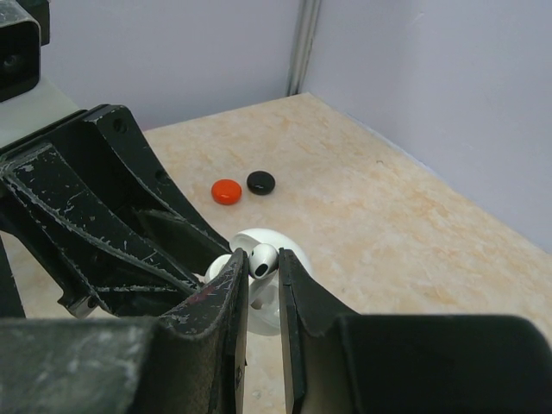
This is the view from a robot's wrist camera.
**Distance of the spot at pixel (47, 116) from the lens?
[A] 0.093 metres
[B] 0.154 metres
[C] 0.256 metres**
[B]

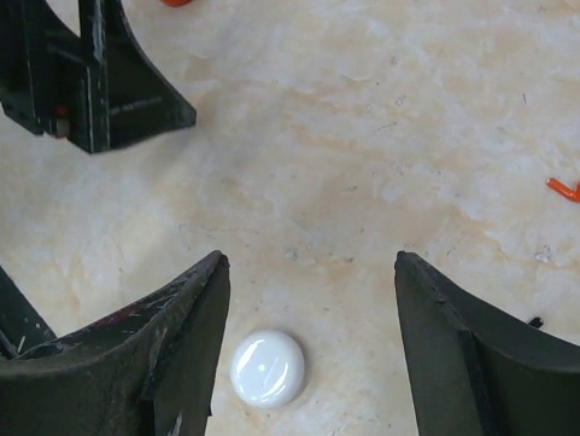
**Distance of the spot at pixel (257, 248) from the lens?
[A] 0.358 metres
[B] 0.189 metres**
[A]

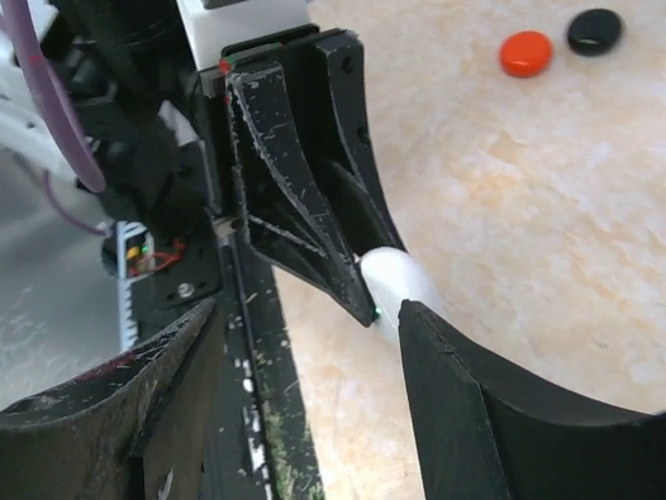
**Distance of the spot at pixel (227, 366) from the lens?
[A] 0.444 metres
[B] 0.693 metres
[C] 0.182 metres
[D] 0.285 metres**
[A]

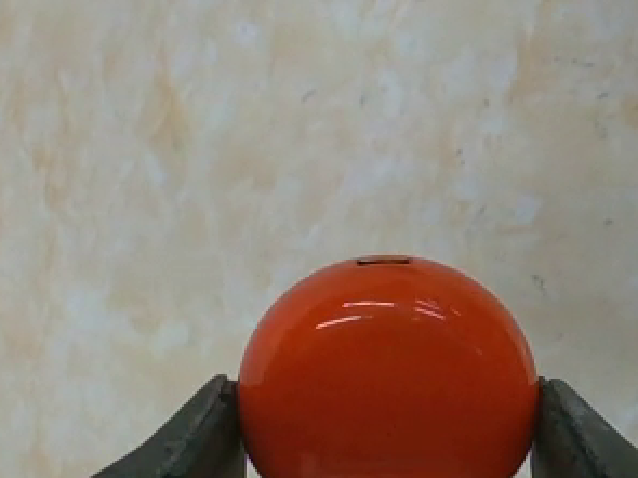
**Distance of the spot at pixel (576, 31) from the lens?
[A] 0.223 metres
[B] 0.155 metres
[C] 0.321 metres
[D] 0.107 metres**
[C]

